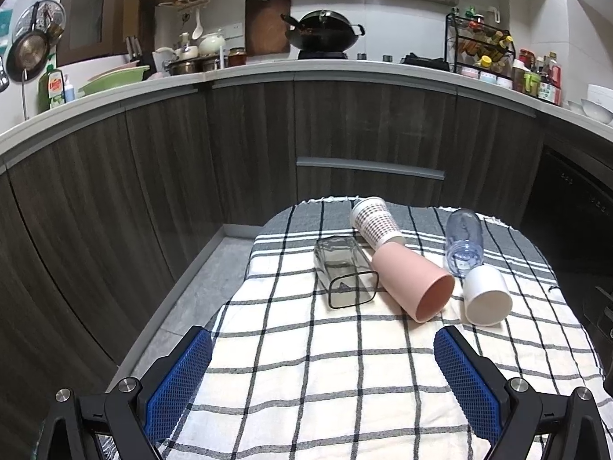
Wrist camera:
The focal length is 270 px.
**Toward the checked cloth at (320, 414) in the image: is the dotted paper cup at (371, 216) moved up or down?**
down

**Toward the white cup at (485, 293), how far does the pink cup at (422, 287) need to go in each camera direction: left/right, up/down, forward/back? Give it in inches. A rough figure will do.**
3 inches to the right, then 0 inches down, then 0 inches back

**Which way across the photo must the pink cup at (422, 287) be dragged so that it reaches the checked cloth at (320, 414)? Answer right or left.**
left

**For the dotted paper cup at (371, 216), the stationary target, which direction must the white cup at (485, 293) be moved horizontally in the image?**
left

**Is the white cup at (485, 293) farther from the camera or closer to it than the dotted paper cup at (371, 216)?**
closer

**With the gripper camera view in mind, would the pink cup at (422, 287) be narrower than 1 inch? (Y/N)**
N

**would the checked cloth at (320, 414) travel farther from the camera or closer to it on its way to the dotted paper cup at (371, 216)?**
farther

